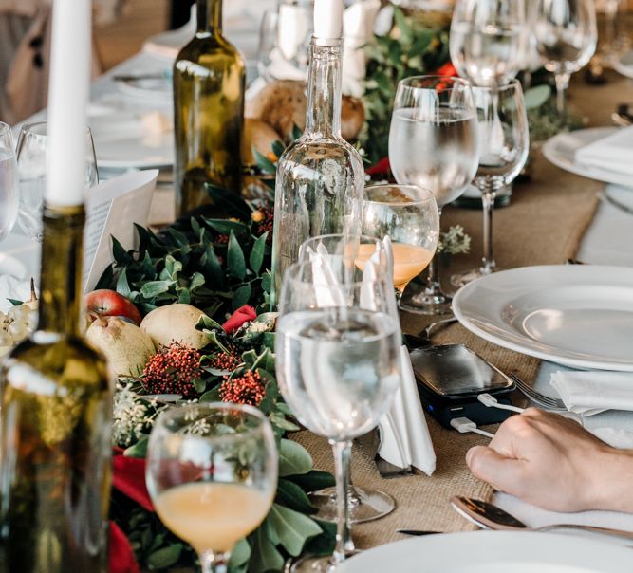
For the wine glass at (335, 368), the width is eight centimetres.
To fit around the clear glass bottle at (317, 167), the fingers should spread seven centimetres.
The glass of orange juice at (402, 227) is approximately nine centimetres in width.
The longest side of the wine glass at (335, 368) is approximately twenty centimetres.
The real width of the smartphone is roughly seven centimetres.
